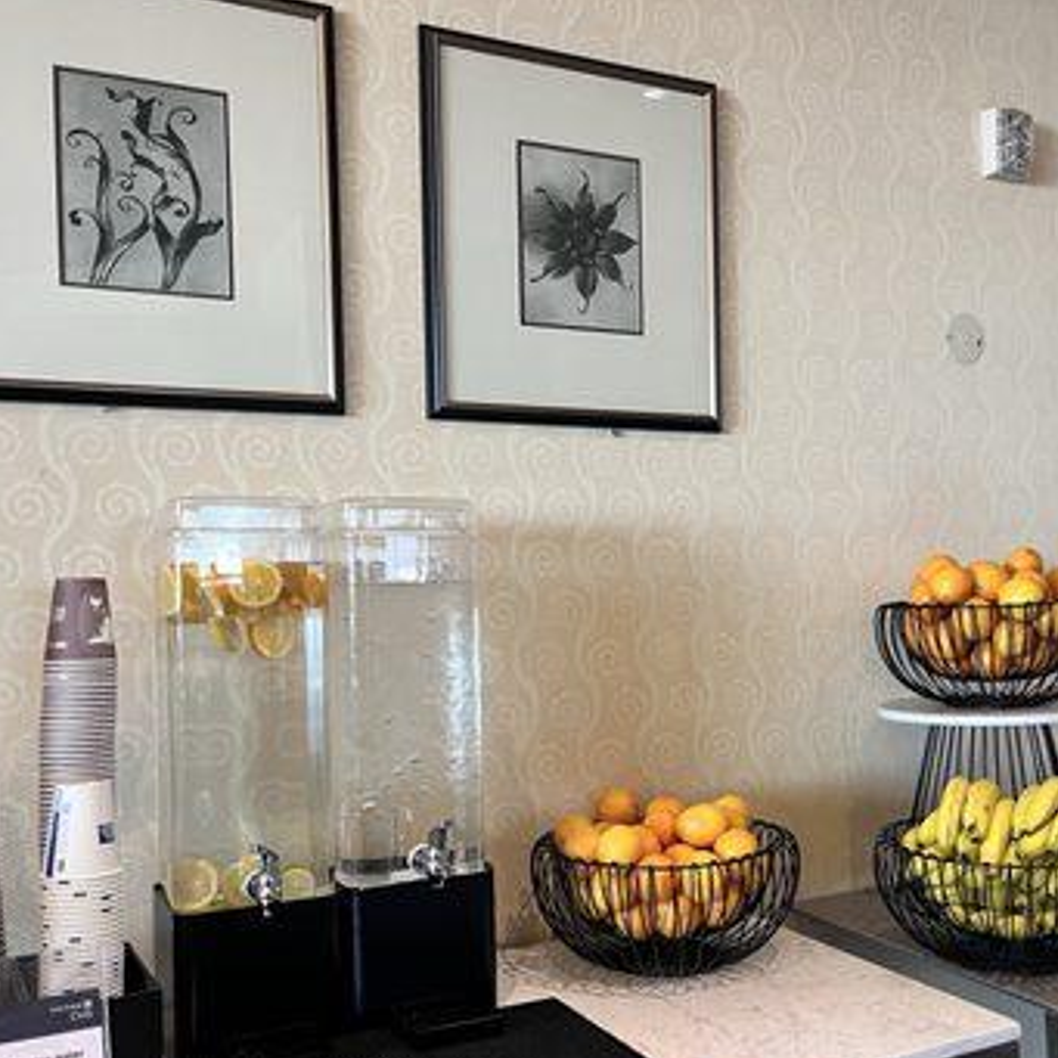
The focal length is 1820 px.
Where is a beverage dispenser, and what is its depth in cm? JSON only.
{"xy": [318, 780], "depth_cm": 195.0}
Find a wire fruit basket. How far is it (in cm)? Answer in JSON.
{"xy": [668, 907], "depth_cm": 202.8}
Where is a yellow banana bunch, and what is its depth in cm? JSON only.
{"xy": [1016, 839], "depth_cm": 213.9}
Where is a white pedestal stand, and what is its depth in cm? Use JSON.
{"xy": [981, 743], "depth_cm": 264.0}
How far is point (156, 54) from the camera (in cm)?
205.6
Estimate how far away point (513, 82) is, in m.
2.263
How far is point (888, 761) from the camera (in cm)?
259.5
